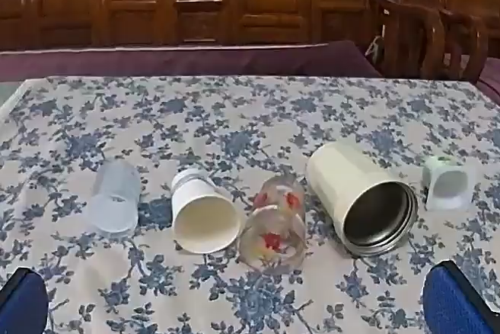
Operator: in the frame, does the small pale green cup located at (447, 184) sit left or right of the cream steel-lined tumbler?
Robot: right
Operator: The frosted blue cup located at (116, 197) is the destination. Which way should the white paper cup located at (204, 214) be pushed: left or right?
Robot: left
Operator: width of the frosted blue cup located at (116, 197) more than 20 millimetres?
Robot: yes
